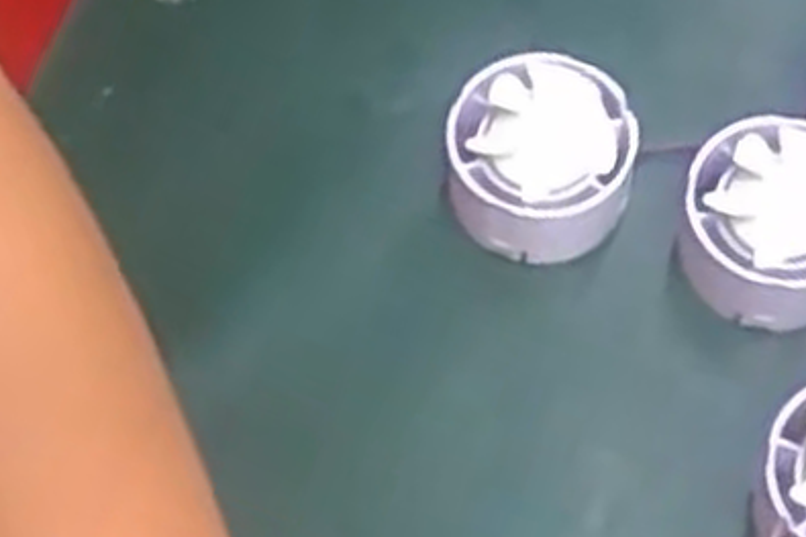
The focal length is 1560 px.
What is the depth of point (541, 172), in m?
0.378
